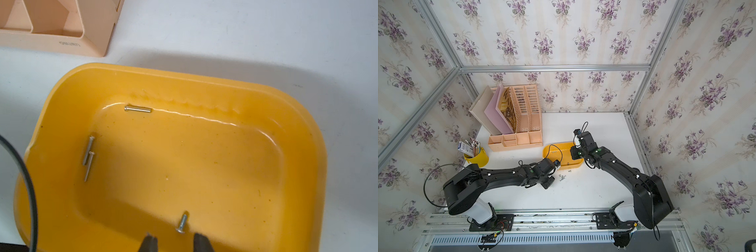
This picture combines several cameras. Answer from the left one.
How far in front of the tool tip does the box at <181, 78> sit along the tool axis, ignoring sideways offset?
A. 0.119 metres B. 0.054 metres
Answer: A
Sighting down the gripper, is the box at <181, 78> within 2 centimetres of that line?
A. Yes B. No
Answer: B
